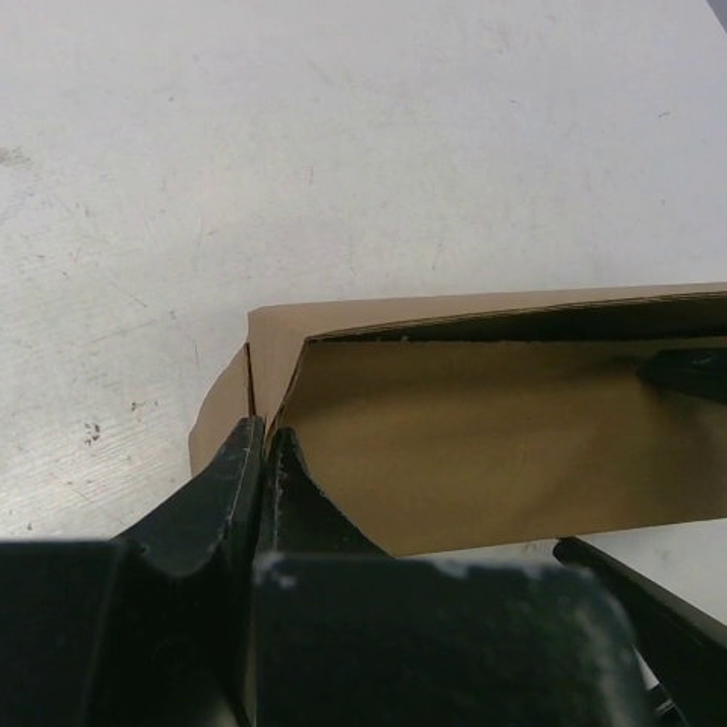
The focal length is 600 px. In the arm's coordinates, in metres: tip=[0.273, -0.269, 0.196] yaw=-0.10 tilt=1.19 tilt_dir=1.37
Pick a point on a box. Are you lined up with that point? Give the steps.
Box: pixel (459, 420)
Going straight down, the gripper lands at: (198, 496)
Gap right in the picture ≈ 0.063 m
Gap up in the picture ≈ 0.011 m
Picture right, in the arm's axes = (cos(yaw), sin(yaw)) = (cos(-0.10), sin(-0.10)) = (0.995, -0.100)
Picture up, in the arm's axes = (-sin(yaw), cos(yaw)) = (0.100, 0.995)
Move = gap right * picture right + gap up * picture up = 0.063 * (0.995, -0.100) + 0.011 * (0.100, 0.995) = (0.064, 0.005) m
Goal = tip + move = (0.273, -0.269) + (0.064, 0.005) = (0.337, -0.264) m
Length of the move = sqrt(0.064^2 + 0.005^2) = 0.064 m
Lined up (within 0.02 m)? 0.064 >= 0.02, so no
